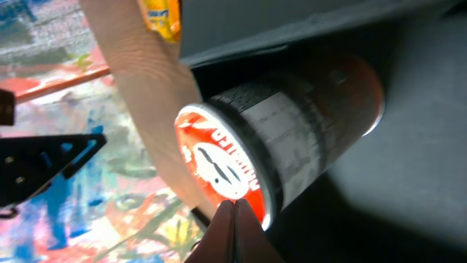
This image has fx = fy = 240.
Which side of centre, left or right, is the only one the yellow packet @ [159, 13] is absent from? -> Right
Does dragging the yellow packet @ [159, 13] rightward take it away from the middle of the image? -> No
